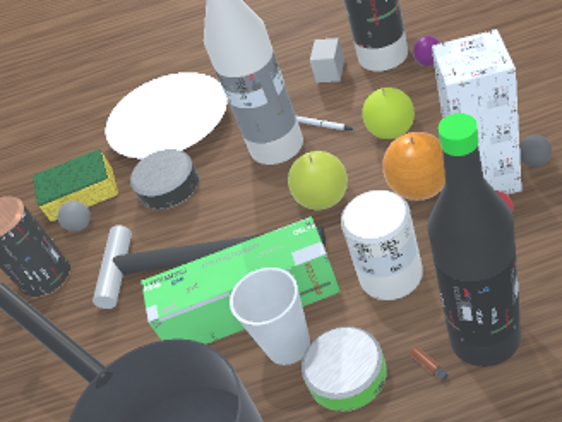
Checking the can at (19, 246) against the bottle at (473, 253), the farther from the camera turns out to be the can.
The block at (328, 60) appears at a camera distance of 111.9 cm.
In camera coordinates, the point at (144, 364) has a depth of 80.9 cm.
The ball at (535, 150) lies at roughly 90.5 cm from the camera.
The estimated depth of the point at (53, 50) from the camera is 139.6 cm.
Comparing the point at (340, 388) and the point at (227, 90), the more distant object is the point at (227, 90).
